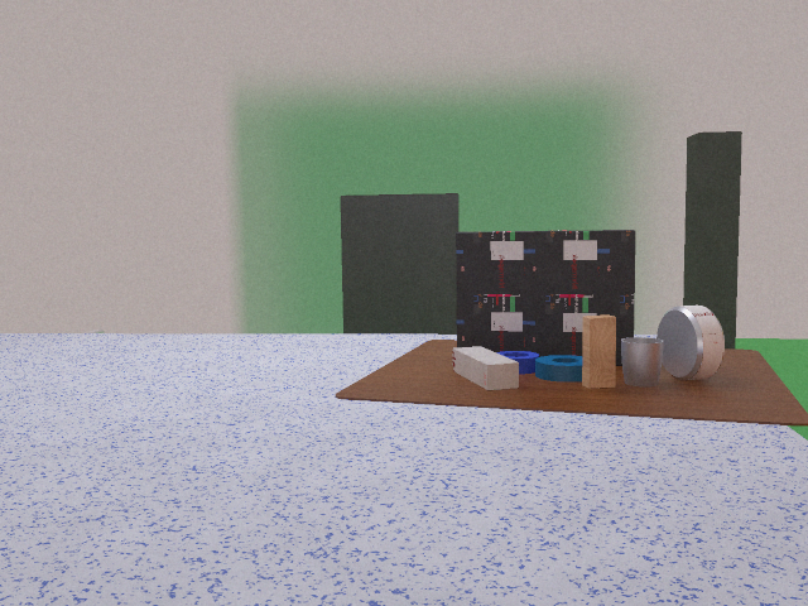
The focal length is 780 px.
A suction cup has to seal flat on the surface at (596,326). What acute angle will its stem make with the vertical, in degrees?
90
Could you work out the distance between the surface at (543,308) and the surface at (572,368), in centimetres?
12.4
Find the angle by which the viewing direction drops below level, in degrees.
6
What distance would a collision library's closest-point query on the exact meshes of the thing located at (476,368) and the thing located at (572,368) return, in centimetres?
4.4
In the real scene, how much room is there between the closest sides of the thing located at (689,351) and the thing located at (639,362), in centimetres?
2.3
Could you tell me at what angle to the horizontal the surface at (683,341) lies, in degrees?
90
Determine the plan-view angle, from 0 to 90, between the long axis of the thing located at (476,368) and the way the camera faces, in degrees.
16
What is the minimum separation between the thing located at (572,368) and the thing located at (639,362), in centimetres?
3.4
